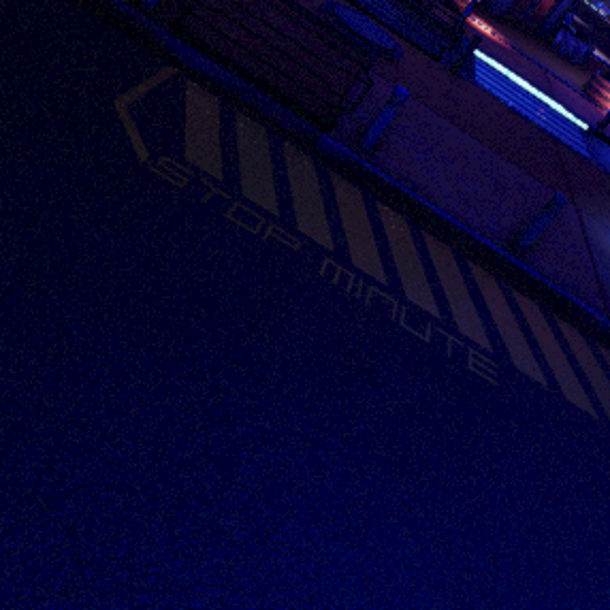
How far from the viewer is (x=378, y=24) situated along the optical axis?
14.9 metres

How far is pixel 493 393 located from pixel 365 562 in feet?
9.37

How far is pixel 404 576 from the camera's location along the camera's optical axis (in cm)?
523

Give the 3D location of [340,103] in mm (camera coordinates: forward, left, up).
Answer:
(10302, -567, 3201)

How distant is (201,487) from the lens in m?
4.88

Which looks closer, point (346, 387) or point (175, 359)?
point (175, 359)

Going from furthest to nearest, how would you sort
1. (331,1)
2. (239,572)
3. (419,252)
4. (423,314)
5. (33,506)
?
(331,1) > (419,252) > (423,314) > (239,572) > (33,506)

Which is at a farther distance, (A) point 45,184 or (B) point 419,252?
(B) point 419,252

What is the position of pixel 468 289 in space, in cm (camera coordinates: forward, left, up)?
(868, -211, 26)

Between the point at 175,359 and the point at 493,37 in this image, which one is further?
the point at 493,37

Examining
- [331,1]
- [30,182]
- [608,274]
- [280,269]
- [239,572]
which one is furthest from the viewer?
[331,1]

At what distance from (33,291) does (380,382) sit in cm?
310

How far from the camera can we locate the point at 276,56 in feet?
33.8

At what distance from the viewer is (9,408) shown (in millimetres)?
4569

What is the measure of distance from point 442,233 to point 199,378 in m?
5.04

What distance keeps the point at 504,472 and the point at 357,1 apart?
528 inches

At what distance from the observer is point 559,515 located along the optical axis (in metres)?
6.57

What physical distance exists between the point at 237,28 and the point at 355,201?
3773mm

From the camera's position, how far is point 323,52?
11577 mm

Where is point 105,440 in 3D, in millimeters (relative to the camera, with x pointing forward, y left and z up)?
(4754, 1255, -810)

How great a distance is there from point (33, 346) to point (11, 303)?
39 cm

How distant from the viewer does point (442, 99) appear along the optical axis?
13.4 m

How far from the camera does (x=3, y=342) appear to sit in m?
4.85
